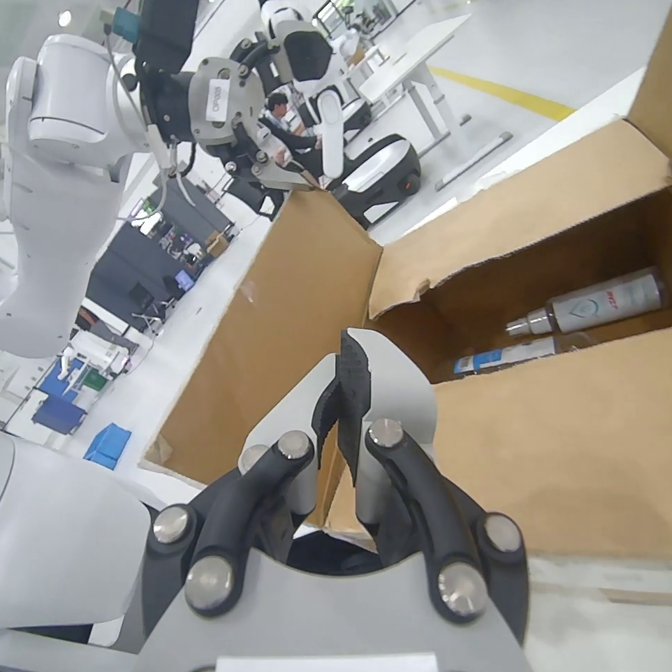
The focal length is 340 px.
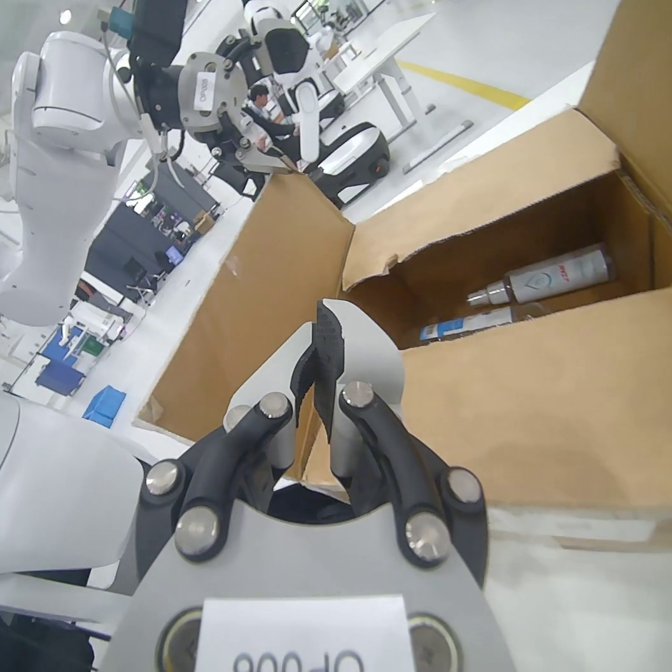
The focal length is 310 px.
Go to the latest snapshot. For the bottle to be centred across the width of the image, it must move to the left.
